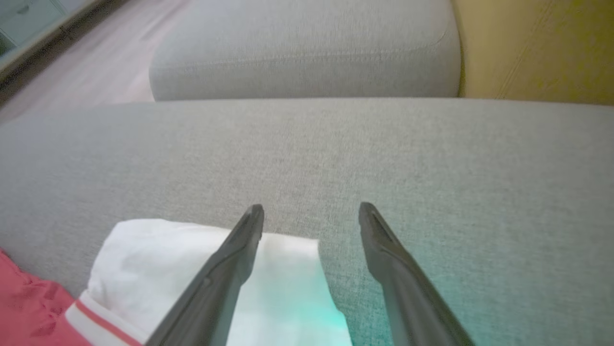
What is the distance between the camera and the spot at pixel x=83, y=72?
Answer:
about 52.9 in
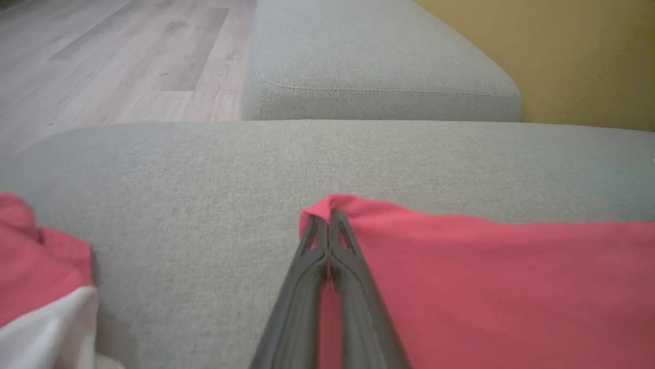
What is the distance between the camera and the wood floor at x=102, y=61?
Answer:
about 42.9 in
